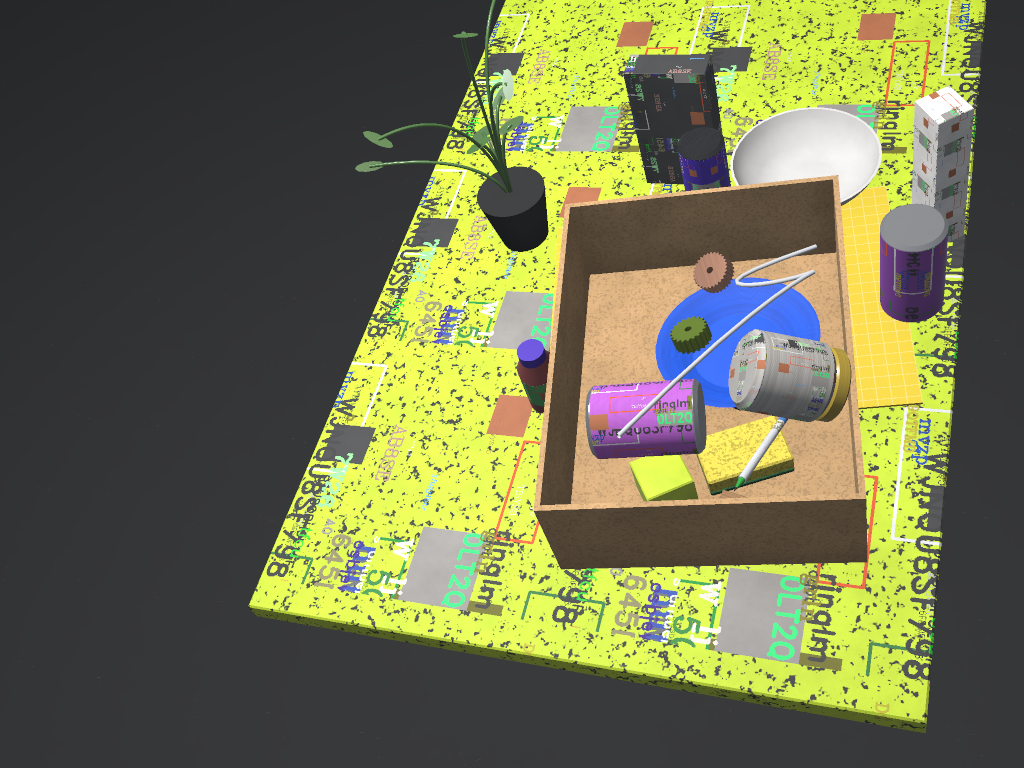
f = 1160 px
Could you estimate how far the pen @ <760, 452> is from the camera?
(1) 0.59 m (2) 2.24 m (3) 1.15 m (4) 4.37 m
3
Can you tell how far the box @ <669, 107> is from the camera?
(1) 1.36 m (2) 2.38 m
1
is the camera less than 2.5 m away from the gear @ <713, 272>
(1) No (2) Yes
2
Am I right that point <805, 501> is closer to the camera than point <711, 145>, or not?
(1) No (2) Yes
2
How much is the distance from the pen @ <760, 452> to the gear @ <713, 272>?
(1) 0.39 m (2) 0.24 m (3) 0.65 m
2
